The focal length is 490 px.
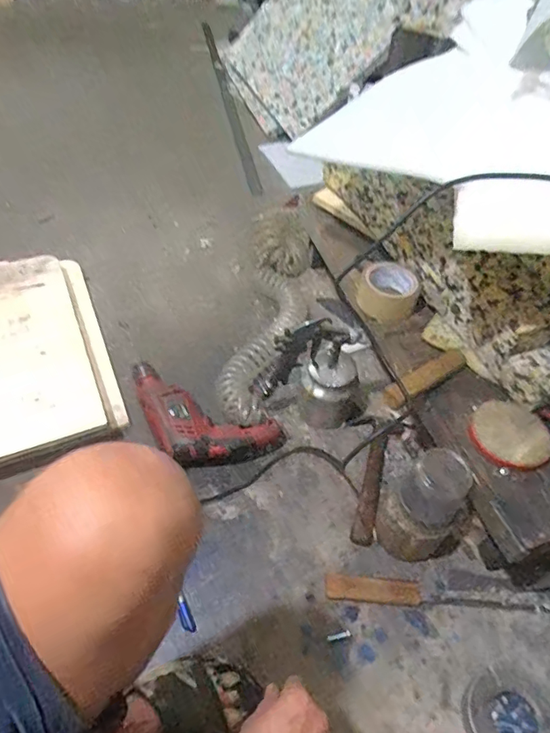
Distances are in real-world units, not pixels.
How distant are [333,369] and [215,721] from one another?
519 millimetres

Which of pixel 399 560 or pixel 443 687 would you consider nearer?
pixel 443 687

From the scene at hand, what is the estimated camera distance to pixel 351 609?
700 millimetres

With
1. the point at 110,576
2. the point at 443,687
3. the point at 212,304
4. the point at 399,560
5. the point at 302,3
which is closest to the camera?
the point at 110,576

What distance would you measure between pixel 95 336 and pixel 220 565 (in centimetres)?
73.5

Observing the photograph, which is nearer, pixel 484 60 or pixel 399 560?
pixel 399 560

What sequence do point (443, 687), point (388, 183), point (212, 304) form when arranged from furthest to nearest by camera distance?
point (212, 304)
point (388, 183)
point (443, 687)

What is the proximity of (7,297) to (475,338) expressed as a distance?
90.1 centimetres

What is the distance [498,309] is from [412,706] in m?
0.535

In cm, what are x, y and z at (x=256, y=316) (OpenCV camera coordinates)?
(-4.2, -11.3, 111.3)

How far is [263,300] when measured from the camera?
112.3cm

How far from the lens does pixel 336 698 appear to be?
62.7 cm

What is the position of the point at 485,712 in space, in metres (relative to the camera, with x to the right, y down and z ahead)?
(0.261, 0.427, 0.607)

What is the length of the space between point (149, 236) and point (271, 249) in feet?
1.076

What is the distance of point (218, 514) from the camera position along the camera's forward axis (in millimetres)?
786

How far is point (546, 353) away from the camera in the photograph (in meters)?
0.693

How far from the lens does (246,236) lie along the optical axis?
4.062 feet

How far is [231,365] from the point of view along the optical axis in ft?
3.069

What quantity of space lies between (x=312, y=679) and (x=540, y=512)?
1.185 feet

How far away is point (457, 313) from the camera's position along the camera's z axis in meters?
0.779

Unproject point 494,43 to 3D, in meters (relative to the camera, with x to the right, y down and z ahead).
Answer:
(0.427, -0.630, 0.955)

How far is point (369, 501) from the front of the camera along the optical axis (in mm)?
775

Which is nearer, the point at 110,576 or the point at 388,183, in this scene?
the point at 110,576
